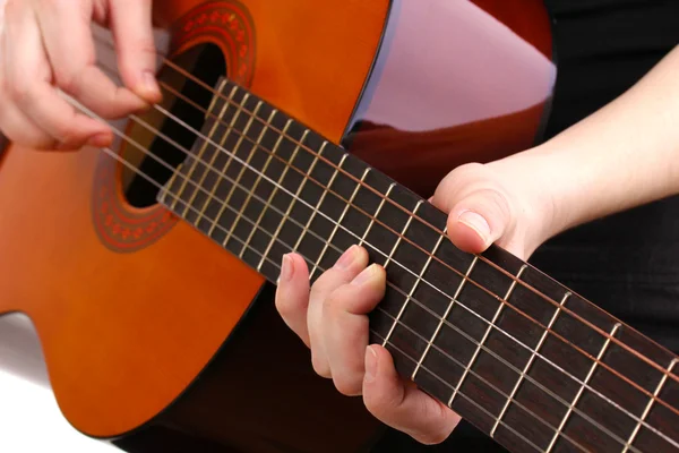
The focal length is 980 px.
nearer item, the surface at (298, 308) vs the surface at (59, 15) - The surface at (298, 308)
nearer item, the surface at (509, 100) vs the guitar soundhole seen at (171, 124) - The surface at (509, 100)
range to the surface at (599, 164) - 34.9 centimetres
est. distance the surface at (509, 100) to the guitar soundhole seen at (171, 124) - 16.7 centimetres
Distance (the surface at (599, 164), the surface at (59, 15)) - 24.8 centimetres
